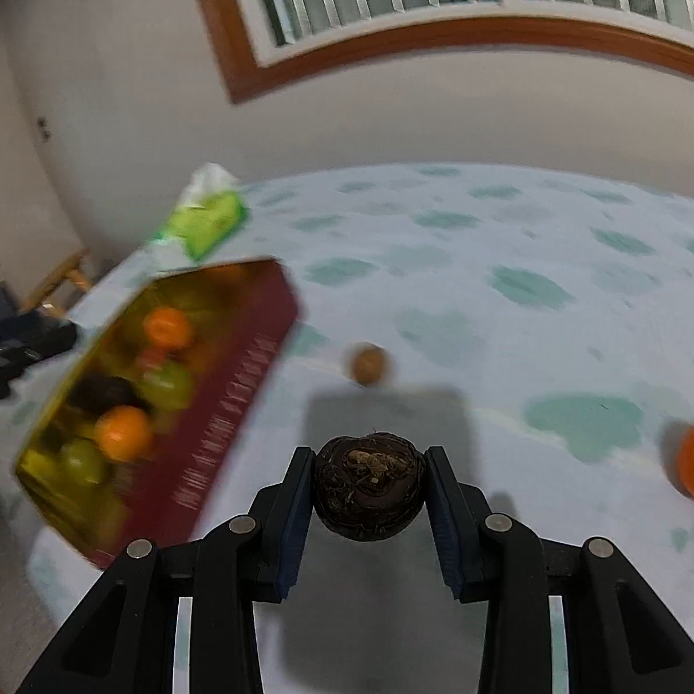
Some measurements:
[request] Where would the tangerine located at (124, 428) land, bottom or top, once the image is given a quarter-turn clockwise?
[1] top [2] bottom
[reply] 1
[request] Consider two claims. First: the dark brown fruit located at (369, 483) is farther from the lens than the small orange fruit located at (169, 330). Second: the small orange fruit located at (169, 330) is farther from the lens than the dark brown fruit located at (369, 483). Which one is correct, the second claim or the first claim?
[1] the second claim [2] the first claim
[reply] 1
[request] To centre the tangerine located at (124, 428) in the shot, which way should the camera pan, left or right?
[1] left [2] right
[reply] 1
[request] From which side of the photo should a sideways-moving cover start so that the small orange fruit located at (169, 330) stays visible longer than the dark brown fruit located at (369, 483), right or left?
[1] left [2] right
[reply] 2
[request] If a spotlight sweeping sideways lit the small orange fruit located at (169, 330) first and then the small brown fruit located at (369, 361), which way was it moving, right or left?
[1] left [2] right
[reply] 2
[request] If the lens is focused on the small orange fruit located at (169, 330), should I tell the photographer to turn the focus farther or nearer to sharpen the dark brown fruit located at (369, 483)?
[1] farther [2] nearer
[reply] 2
